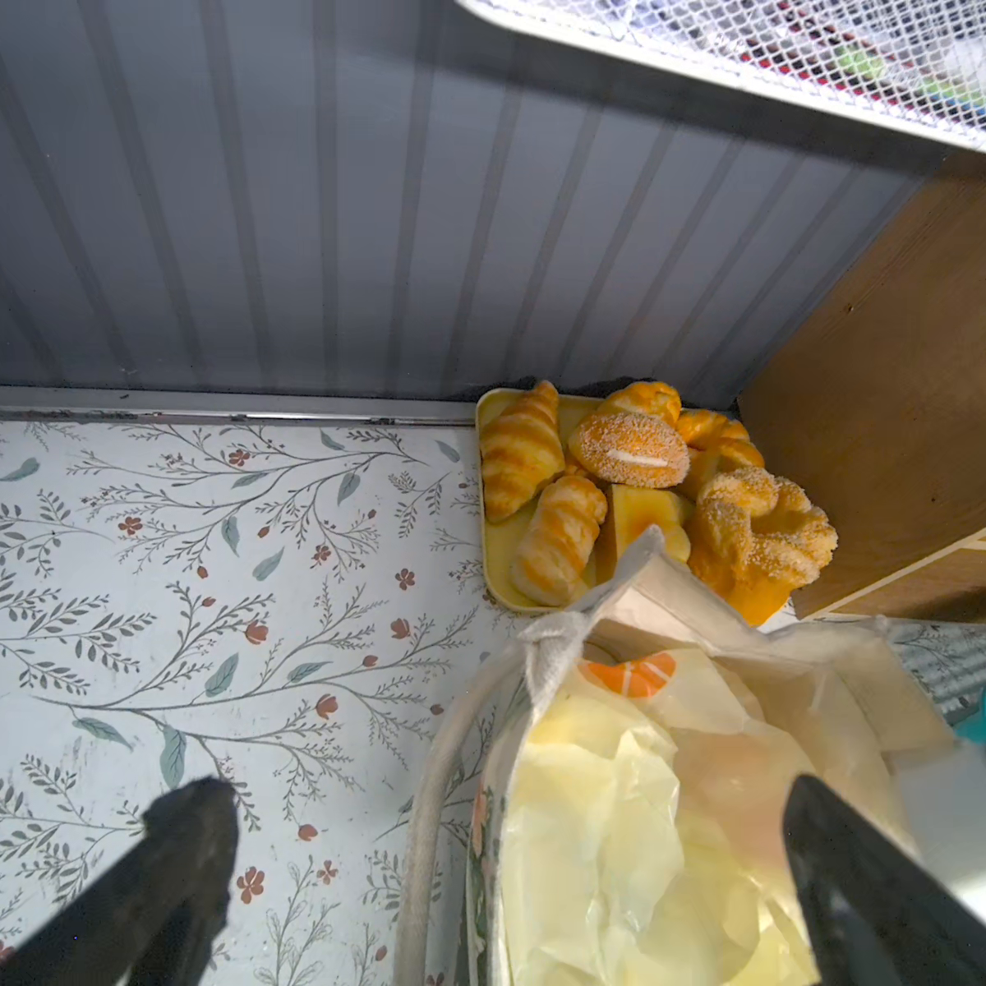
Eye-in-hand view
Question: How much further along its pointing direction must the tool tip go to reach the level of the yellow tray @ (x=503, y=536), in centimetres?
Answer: Roughly 36.6 centimetres ahead of the tips.

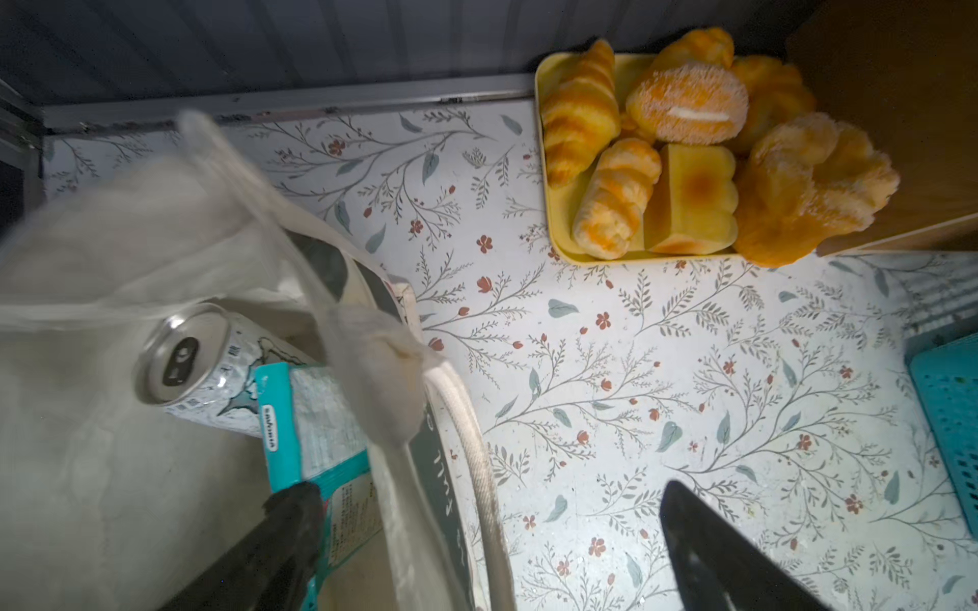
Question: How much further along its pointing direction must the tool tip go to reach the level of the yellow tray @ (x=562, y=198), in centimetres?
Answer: Roughly 30.3 centimetres ahead of the tips.

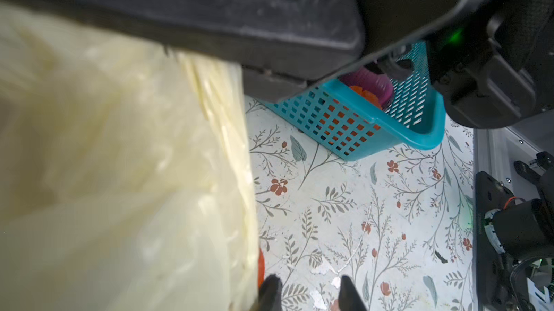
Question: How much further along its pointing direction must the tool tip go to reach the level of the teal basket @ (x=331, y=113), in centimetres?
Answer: Roughly 15.8 centimetres ahead of the tips.

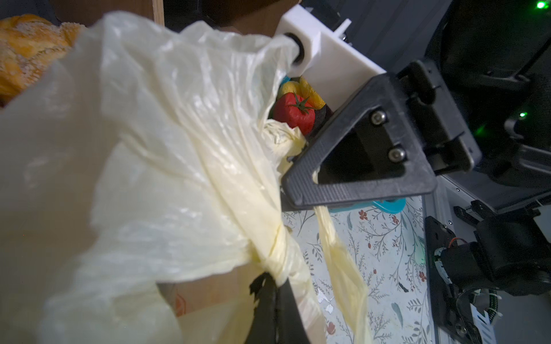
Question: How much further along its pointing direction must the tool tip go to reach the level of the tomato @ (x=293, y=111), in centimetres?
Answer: Roughly 27.5 centimetres ahead of the tips.

